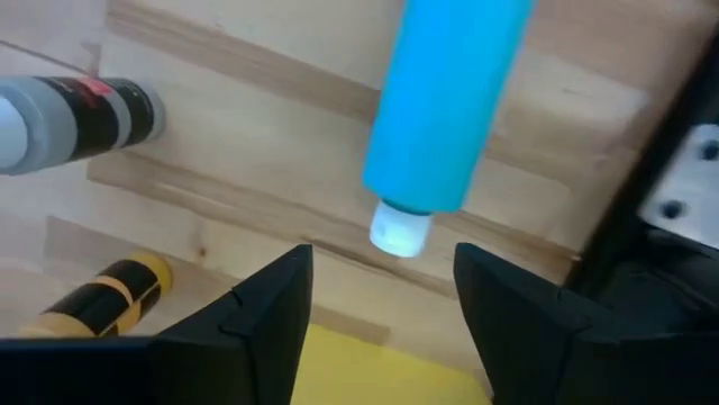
Prompt: Which horizontal and vertical shift centers the end effector on the blue bottle? Tell me briefly.
Response: Move 2.5 centimeters right and 4.1 centimeters up to align with the blue bottle.

Prompt: How far forward, along the gripper's axis, is the blue bottle from the tips of the jaws? Tell me briefly.
Response: Roughly 5.0 centimeters.

